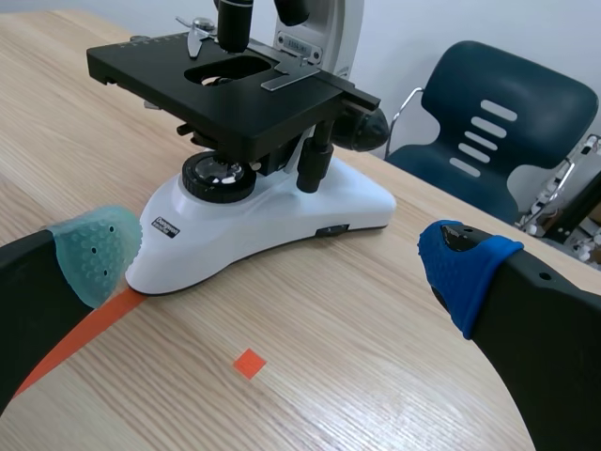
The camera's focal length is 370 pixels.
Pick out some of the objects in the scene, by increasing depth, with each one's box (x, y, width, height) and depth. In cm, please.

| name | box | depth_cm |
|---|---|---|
| white and black microscope | [87, 0, 308, 295] | 22.1 |
| orange tape strip | [15, 288, 131, 109] | 28.9 |
| orange square sticker | [234, 349, 33, 31] | 29.2 |
| dark blue plastic chair | [385, 41, 213, 183] | 108.0 |

